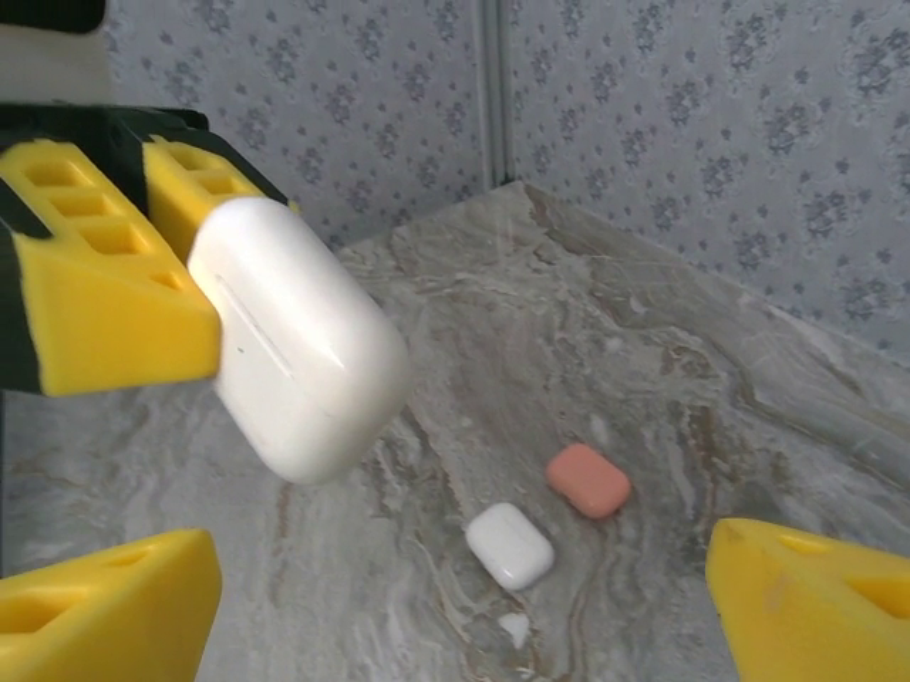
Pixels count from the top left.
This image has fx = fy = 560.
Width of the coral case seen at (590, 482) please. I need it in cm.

My estimate is 5.9 cm.

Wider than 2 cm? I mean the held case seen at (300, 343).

Yes.

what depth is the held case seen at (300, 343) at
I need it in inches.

That's 3.6 in.

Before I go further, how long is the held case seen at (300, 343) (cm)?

around 4.9 cm

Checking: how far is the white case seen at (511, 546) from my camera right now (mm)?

373 mm.

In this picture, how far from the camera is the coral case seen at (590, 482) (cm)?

Close to 40.7 cm.

